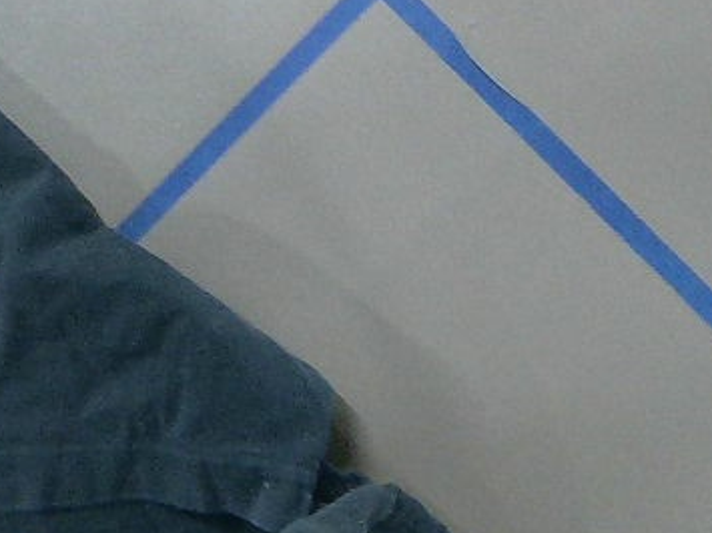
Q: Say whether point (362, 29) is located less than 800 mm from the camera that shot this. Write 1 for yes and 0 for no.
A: 1
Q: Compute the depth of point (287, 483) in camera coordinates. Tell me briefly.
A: 338 mm.
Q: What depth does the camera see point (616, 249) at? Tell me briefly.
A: 353 mm from the camera.
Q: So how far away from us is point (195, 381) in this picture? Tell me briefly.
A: Estimated at 339 mm.
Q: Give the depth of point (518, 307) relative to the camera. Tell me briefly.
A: Close to 355 mm.
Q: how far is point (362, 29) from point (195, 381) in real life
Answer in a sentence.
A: The distance is about 147 mm.
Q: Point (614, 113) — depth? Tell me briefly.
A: 350 mm or so.
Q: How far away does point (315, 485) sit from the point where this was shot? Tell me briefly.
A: Approximately 341 mm.
